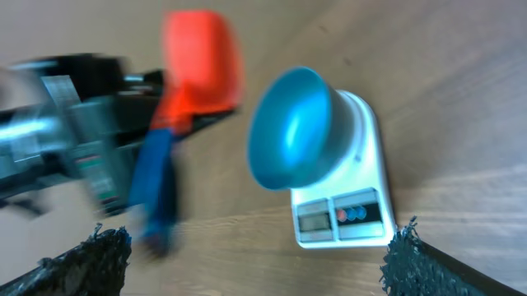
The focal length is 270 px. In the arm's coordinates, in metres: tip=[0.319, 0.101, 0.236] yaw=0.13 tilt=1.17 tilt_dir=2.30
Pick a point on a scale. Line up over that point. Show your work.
Scale: at (342, 214)
Going straight down, the gripper lands at: (494, 260)
Error right in the image ≈ -0.138 m
Error up in the image ≈ 0.057 m
Image right, in the arm's axes = (cos(yaw), sin(yaw)) = (cos(0.13), sin(0.13)) = (0.992, 0.130)
Image up, in the arm's axes = (-sin(yaw), cos(yaw)) = (-0.130, 0.992)
Move = error right × image right + error up × image up = -0.138 × (0.992, 0.130) + 0.057 × (-0.130, 0.992) = (-0.144, 0.039) m
Target = tip + move = (0.319, 0.101) + (-0.144, 0.039) = (0.175, 0.140) m
Distance to move = √((-0.144)² + 0.039²) = 0.149 m
Lined up before moving (within 0.02 m)? 0.149 ≥ 0.02, so no
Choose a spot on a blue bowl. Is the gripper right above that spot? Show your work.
Blue bowl: at (297, 142)
Going straight down, the gripper lands at: (494, 260)
Error right in the image ≈ -0.190 m
Error up in the image ≈ 0.173 m
Image right, in the arm's axes = (cos(yaw), sin(yaw)) = (cos(0.13), sin(0.13)) = (0.992, 0.130)
Image up, in the arm's axes = (-sin(yaw), cos(yaw)) = (-0.130, 0.992)
Move = error right × image right + error up × image up = -0.190 × (0.992, 0.130) + 0.173 × (-0.130, 0.992) = (-0.211, 0.147) m
Target = tip + move = (0.319, 0.101) + (-0.211, 0.147) = (0.108, 0.248) m
Distance to move = √((-0.211)² + 0.147²) = 0.257 m
Lined up (within 0.02 m)? 0.257 ≥ 0.02, so no
